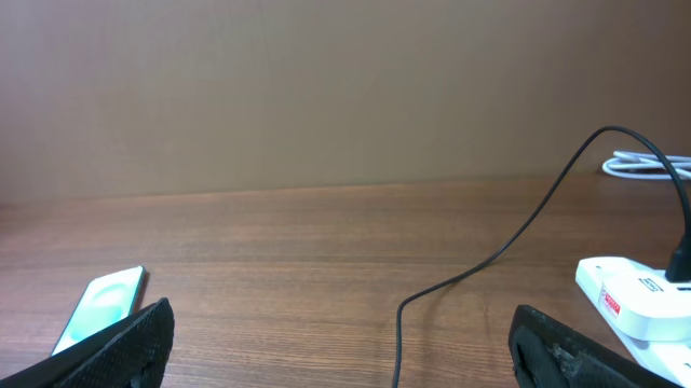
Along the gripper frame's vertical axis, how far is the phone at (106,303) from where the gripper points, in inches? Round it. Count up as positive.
-8

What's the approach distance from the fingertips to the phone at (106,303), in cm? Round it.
24

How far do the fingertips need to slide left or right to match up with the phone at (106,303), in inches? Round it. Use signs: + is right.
-11

